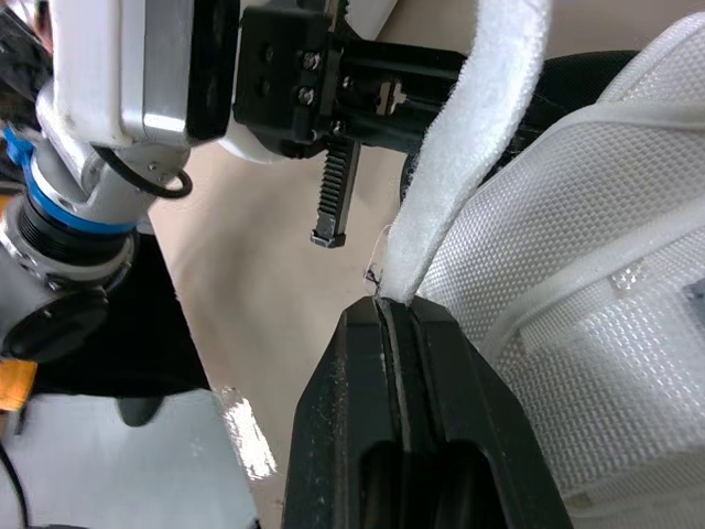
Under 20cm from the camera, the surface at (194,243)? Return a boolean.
false
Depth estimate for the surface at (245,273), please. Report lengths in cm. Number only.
25.9
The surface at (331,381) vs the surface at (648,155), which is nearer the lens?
surface at (331,381)
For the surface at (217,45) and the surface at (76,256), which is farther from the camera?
surface at (76,256)
